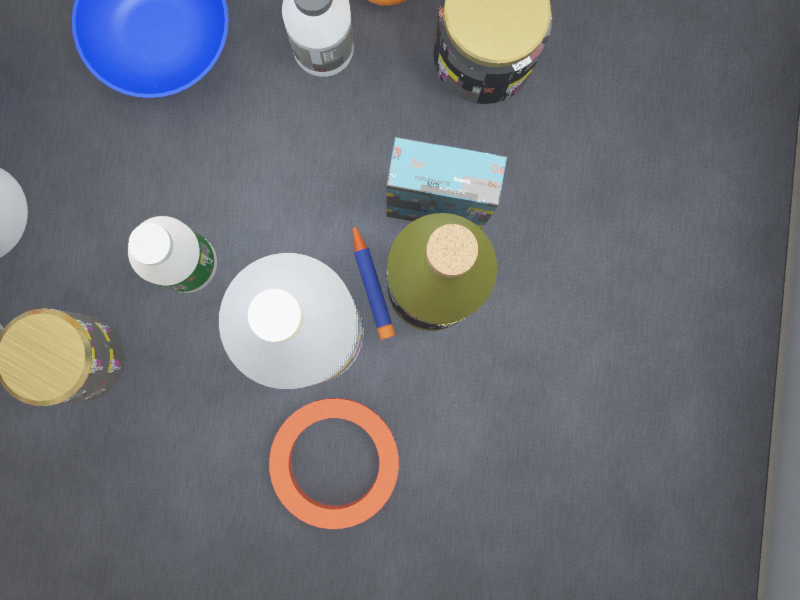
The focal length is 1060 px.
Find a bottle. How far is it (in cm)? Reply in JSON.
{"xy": [440, 271], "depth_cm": 61.8}
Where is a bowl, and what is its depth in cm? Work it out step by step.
Position in the image: (149, 42)
Edges: (77, 49), (222, 49)
Size in pixels = 222 - 77 = 145 px
Real size: about 12.2 cm
Distance from the camera = focal length * real size / size in pixels = 1060 * 12.2 / 145 = 89.2 cm
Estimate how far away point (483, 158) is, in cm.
76.3
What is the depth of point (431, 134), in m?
0.928
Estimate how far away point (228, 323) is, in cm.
66.7
